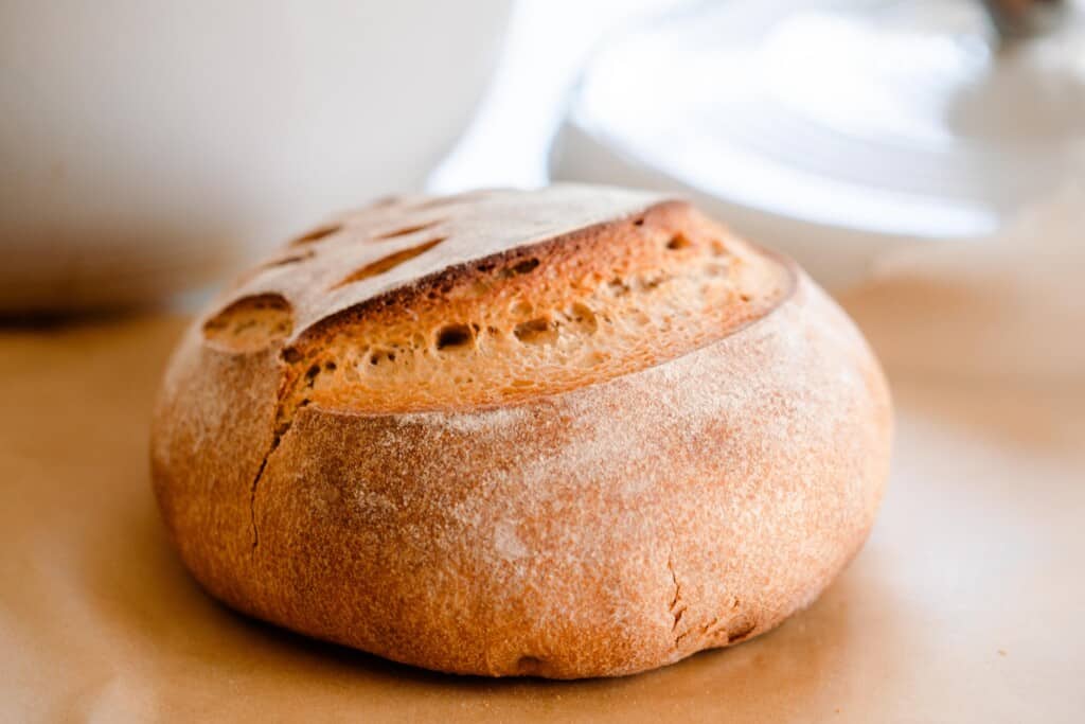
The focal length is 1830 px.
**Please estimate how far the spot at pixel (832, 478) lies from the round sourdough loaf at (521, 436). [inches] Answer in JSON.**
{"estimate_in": 3.8}

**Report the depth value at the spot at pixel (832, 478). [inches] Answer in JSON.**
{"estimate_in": 21.2}

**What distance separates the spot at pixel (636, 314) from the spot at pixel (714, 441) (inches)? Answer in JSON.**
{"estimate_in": 2.2}

